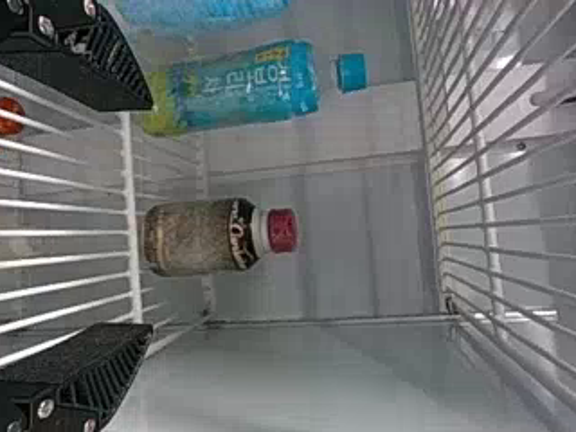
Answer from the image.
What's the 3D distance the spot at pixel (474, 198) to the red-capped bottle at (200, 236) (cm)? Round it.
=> 32cm
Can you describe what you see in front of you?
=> I'm looking at drinks bottles lying on their sides on a pale surface, with white wire racks on the left and right. My black gripper fingers reach in from the left edge.
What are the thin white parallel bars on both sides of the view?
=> They are the bars of white wire racks.
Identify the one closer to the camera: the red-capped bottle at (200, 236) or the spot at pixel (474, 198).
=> the red-capped bottle at (200, 236)
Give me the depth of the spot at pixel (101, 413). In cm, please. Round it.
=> 12cm
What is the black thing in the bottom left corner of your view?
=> One of my gripper fingers
